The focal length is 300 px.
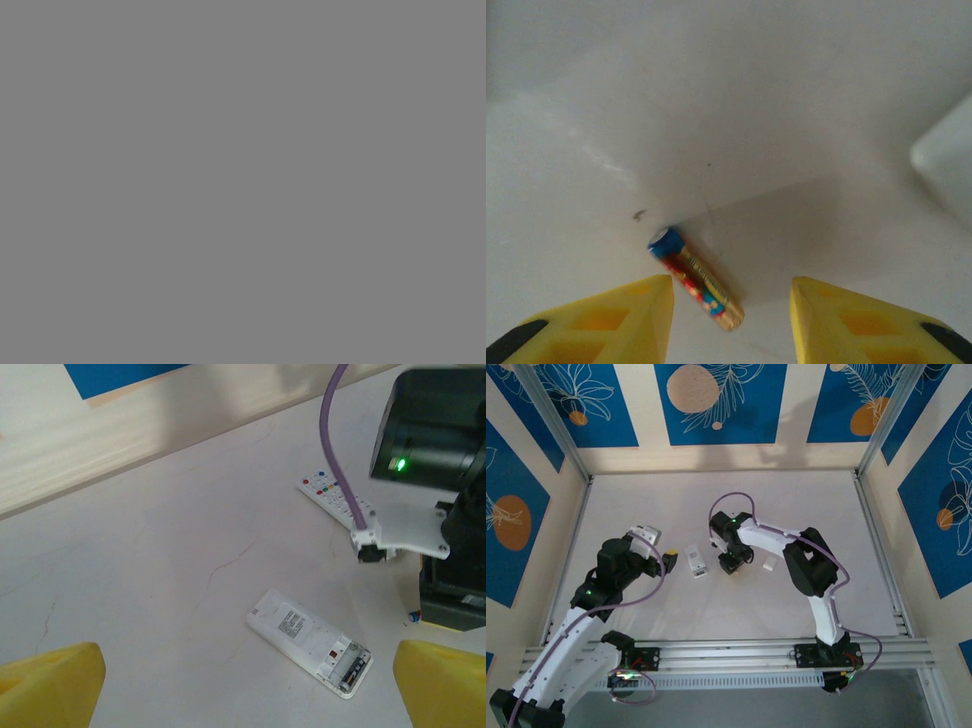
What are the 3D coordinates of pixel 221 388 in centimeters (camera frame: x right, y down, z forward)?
(-4.0, -29.5, 55.7)

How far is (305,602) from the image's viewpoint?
346 mm

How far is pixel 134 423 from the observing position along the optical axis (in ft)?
1.717

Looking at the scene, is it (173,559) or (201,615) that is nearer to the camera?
(201,615)

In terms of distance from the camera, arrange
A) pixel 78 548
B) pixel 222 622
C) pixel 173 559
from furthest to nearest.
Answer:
pixel 78 548
pixel 173 559
pixel 222 622

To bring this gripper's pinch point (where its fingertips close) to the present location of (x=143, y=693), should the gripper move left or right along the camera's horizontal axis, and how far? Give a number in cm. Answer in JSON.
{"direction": "left", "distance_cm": 10.4}

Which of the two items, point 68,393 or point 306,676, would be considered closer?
point 306,676

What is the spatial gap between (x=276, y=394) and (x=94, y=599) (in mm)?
523

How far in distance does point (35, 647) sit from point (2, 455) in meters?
0.313

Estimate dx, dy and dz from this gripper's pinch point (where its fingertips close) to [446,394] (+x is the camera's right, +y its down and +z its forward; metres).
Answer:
(0.111, -0.119, 0.071)

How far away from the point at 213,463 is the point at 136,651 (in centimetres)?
33.8

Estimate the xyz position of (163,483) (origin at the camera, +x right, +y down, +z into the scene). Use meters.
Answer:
(-0.137, -0.107, 0.513)

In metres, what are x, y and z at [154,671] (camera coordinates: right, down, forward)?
(-0.095, 0.135, 0.316)

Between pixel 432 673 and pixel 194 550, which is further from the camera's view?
pixel 194 550

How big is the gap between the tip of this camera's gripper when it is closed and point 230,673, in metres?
0.234

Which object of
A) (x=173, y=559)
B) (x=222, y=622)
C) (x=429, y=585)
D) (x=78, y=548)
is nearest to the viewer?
(x=429, y=585)

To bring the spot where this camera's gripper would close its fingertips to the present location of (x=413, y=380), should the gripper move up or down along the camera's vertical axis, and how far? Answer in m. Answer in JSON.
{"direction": "up", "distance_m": 0.132}

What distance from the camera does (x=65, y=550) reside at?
0.442m

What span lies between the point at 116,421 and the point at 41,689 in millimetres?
531

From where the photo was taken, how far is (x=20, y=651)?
34.9 centimetres

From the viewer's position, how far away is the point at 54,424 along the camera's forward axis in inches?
18.40

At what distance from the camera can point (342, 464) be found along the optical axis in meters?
0.490

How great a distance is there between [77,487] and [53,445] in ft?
0.268

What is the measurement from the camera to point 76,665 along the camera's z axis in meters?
0.081

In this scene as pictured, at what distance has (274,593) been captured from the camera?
0.344 meters

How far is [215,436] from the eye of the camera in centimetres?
61.3

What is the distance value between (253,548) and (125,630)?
18.9 centimetres
